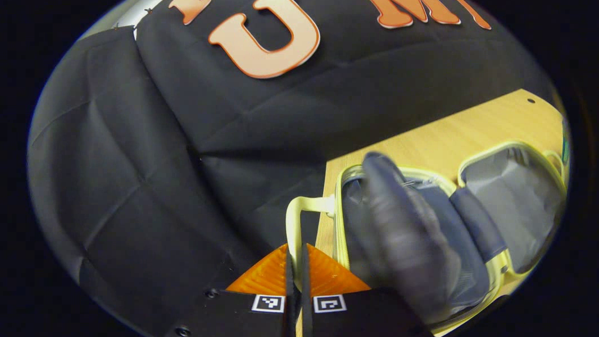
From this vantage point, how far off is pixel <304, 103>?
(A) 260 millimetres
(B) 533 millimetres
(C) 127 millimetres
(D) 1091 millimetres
(B) 533 millimetres

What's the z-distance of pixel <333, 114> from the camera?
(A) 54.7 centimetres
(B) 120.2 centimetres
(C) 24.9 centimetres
(A) 54.7 centimetres

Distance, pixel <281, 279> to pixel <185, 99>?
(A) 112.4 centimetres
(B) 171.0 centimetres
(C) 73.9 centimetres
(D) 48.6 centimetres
(C) 73.9 centimetres

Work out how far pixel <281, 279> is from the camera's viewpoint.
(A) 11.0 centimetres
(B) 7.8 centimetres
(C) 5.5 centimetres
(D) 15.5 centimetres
(B) 7.8 centimetres

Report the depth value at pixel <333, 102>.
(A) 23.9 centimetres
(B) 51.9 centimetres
(B) 51.9 centimetres

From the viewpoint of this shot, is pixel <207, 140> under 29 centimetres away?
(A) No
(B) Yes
(A) No

